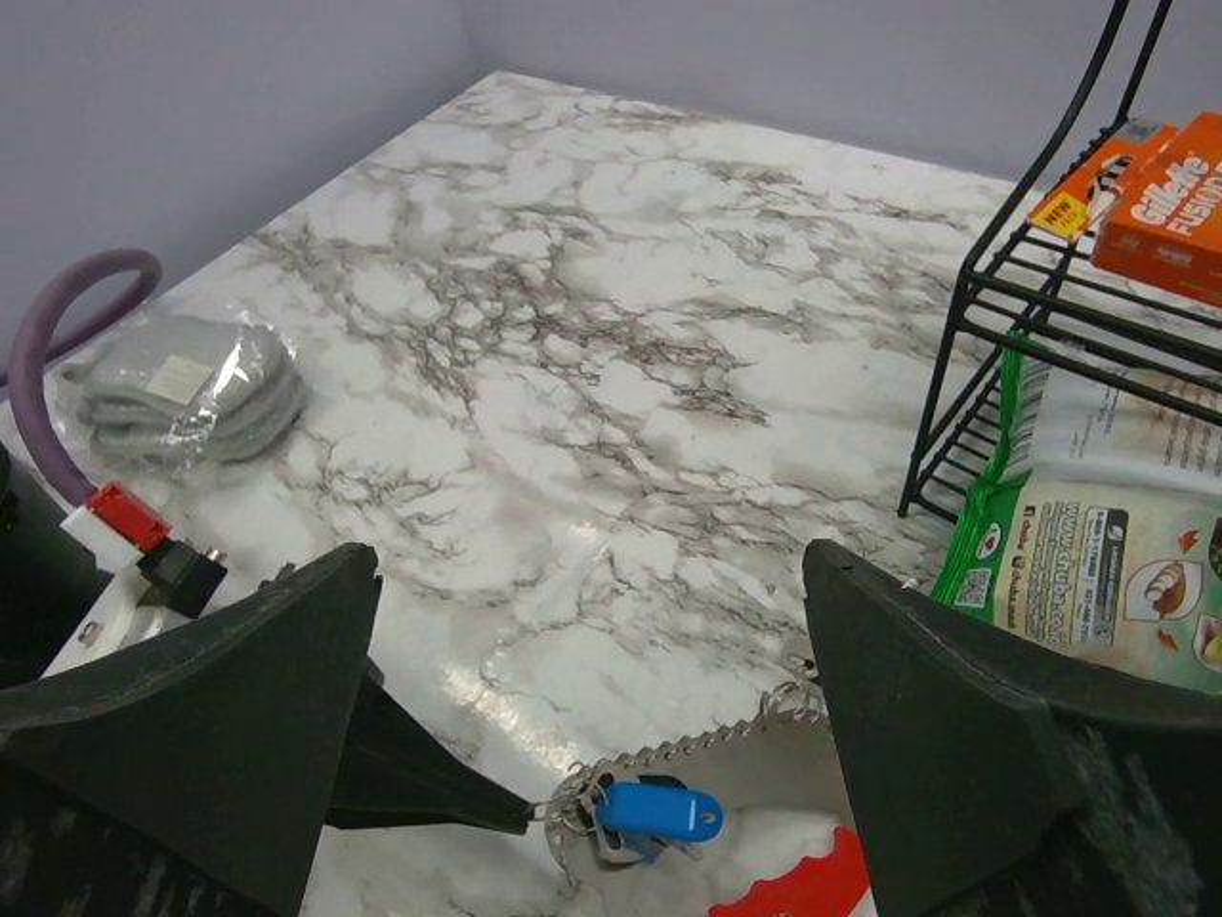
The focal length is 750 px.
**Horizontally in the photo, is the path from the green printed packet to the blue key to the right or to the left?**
left

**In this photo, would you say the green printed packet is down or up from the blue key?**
up

